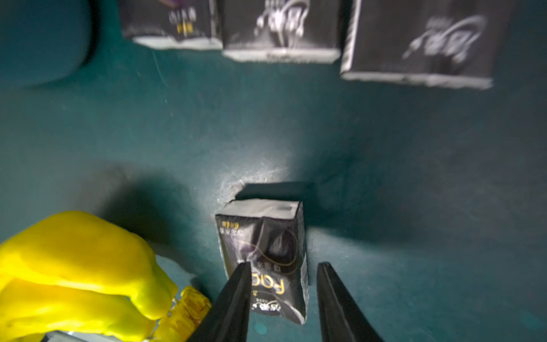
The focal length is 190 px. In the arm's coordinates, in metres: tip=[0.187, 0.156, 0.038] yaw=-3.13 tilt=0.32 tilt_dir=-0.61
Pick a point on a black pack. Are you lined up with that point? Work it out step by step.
Black pack: pixel (259, 226)
Spot straight below the gripper: (278, 273)
Offset right in the image ≈ -0.011 m
Offset up in the image ≈ 0.023 m
Image right, in the arm's axes = (cos(yaw), sin(yaw)) = (cos(-3.13), sin(-3.13)) = (-1.000, -0.012)
Image up, in the arm's axes = (-sin(yaw), cos(yaw)) = (0.012, -1.000)
Move = offset right · image right + offset up · image up = -0.011 · (-1.000, -0.012) + 0.023 · (0.012, -1.000) = (0.011, -0.023) m
Target = tip + move = (0.187, 0.156) + (0.011, -0.023) = (0.198, 0.133) m
Distance to move = √(0.011² + (-0.023)²) = 0.025 m
Lined up (within 0.02 m)? 0.025 ≥ 0.02, so no
